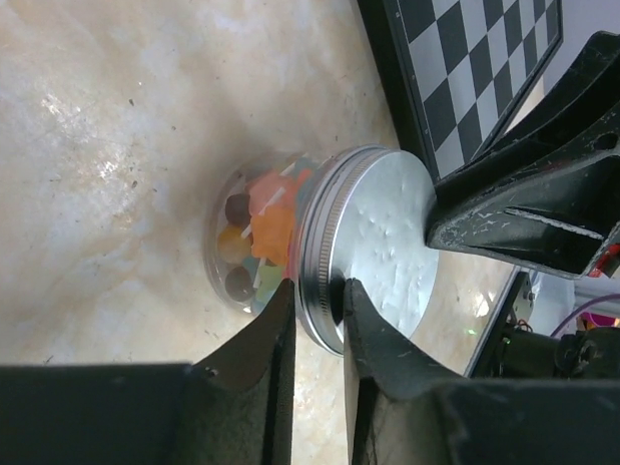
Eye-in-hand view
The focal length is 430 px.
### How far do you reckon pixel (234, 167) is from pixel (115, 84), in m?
They're about 0.058 m apart.

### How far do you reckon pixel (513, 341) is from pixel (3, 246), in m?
They're about 0.465 m apart.

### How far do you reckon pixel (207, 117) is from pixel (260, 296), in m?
They're about 0.076 m apart.

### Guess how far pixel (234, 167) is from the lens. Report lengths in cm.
Roughly 19.1 cm from the viewpoint.

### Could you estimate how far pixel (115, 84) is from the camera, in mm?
150 mm from the camera.

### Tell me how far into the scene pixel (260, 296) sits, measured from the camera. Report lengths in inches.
About 6.6 in.

